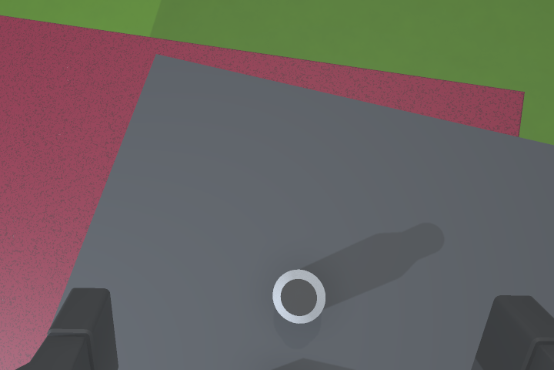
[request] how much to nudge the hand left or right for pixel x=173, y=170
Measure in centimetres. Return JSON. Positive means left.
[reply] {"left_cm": 8.7}
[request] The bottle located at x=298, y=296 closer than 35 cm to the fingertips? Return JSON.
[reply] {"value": true}
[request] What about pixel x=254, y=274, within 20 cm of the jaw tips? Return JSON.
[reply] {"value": false}
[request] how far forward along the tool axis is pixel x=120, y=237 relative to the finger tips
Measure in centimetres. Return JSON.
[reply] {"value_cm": 35.8}
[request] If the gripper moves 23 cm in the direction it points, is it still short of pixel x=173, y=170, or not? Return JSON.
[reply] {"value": true}
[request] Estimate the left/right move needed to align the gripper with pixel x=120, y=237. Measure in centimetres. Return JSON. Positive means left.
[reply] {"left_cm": 14.9}
